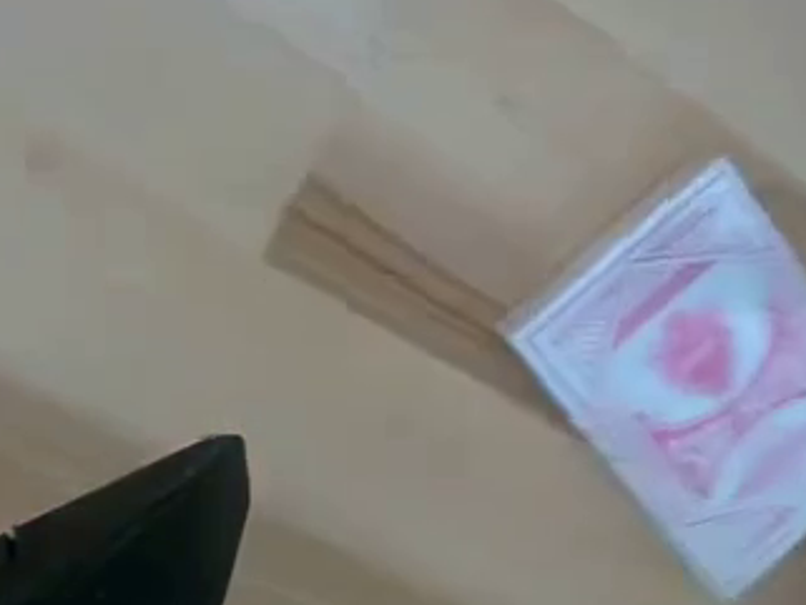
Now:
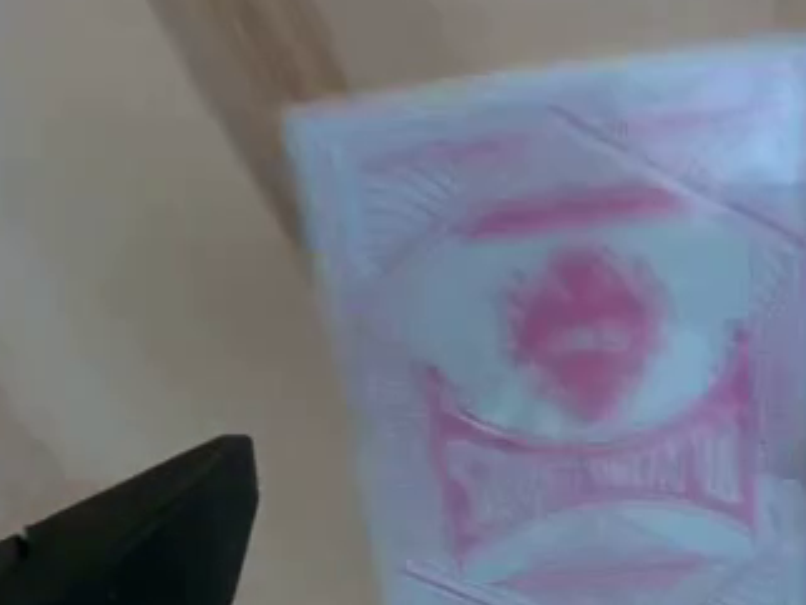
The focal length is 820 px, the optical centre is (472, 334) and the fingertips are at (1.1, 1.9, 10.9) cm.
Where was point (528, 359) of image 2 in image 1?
[678, 381]
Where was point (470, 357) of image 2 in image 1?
[653, 397]
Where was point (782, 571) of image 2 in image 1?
out of view
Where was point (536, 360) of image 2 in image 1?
[682, 379]
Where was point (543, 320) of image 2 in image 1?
[675, 358]
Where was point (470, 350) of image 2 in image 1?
[651, 394]
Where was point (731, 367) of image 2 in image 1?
[774, 326]
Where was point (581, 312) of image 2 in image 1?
[690, 344]
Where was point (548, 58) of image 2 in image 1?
[596, 233]
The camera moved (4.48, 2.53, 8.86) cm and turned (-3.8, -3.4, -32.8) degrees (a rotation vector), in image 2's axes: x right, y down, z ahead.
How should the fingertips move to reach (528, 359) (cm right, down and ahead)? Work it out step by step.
Match in image 1: (678, 381)
Lens distortion: small
With the camera's turn undone = (678, 381) rotated by (3.8, 3.4, 32.8) degrees = (682, 448)
Parallax in x = 682 - 528 = 154 px
Pixels from centre = 682 - 472 = 210 px
Depth = (focal length * move right - pixels from centre * move ahead) / parallax = (820 * 4.48 - 210 * 8.86) / 154 = (3673.6 - 1860.6) / 154 = 1813 / 154 = 11.8 cm
Right of the camera = (x - centre x) * depth / focal length = (528 - 472) * 11.8 / 820 = 0.8 cm
Down from the camera = (y - centre y) * depth / focal length = (359 - 334) * 11.8 / 820 = 0.4 cm
From the fingertips = (right, down, depth) - fingertips = (0.8, 0.4, 11.8) - (1.1, 1.9, 10.9) = (-0.3, -1.5, 0.9) cm
Would closing now pinch that exact spot? maybe
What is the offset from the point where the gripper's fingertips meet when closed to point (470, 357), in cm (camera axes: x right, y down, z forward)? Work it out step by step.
Match in image 1: (653, 397)
Lens distortion: small
With the camera's turn undone = (653, 397) rotated by (3.8, 3.4, 32.8) degrees = (652, 448)
Parallax in x = 652 - 470 = 182 px
Pixels from centre = 652 - 472 = 180 px
Depth = (focal length * move right - pixels from centre * move ahead) / parallax = (820 * 4.48 - 180 * 8.86) / 182 = (3673.6 - 1594.8) / 182 = 2078.8 / 182 = 11.4 cm
Right of the camera = (x - centre x) * depth / focal length = (470 - 472) * 11.4 / 820 = 0.0 cm
Down from the camera = (y - centre y) * depth / focal length = (357 - 334) * 11.4 / 820 = 0.3 cm
From the fingertips = (right, down, depth) - fingertips = (0.0, 0.3, 11.4) - (1.1, 1.9, 10.9) = (-1.1, -1.6, 0.5) cm
Would closing now pinch that exact spot? maybe
